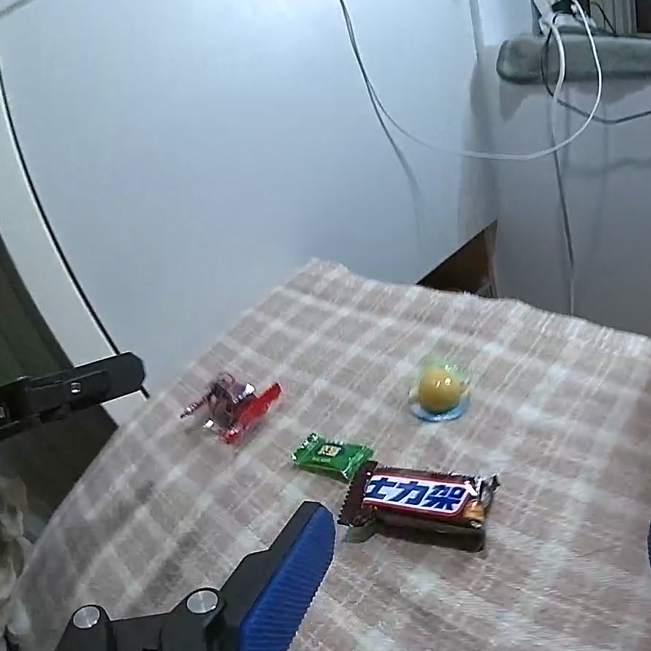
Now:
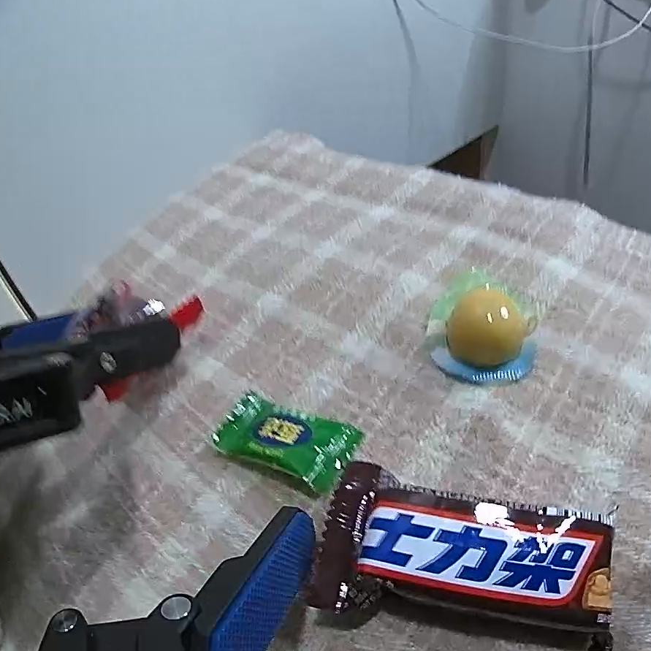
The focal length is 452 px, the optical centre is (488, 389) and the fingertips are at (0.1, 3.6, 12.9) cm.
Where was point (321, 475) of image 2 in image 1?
[350, 470]
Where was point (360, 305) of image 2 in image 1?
[373, 383]
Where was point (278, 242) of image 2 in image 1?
[322, 345]
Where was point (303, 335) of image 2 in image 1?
[340, 402]
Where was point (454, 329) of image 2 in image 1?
[420, 392]
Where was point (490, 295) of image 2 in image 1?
[441, 372]
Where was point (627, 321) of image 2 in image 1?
[528, 377]
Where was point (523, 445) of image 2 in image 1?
[455, 451]
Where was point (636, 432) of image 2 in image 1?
[521, 441]
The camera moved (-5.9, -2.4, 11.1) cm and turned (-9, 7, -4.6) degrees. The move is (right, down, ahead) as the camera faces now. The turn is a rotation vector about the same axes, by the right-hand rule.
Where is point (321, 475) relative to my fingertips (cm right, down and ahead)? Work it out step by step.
In image 1: (350, 470)
Lens distortion: small
Corrected for the turn = (350, 470) rotated by (9, -7, 4.6) degrees = (286, 386)
Disparity in y = 386 - 475 = -89 px
Pixels from centre = 386 - 389 = -3 px
Depth = (focal length * move down - pixels from centre * move ahead) / disparity = (452 * (-2.4) - (-3) * 11.1) / (-89) = (-1084.8 - (-33.3)) / (-89) = -1051.5 / (-89) = 11.8 cm
Right of the camera ≈ -4.7 cm
Down from the camera ≈ 2.4 cm
Offset = (right, down, depth) - fingertips = (-4.7, 2.4, 11.8) - (0.1, 3.6, 12.9) = (-4.8, -1.2, -1.1) cm
Would closing now pinch that exact spot? maybe
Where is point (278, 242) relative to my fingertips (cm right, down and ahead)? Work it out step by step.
In image 1: (322, 345)
Lens distortion: too large to triangulate
Depth by eye ≈ 19.2 cm
Right of the camera ≈ -10.1 cm
Down from the camera ≈ -7.1 cm
Offset = (right, down, depth) - fingertips = (-10.1, -7.1, 19.2) - (0.1, 3.6, 12.9) = (-10.2, -10.7, 6.3) cm
Would closing now pinch that exact spot? no
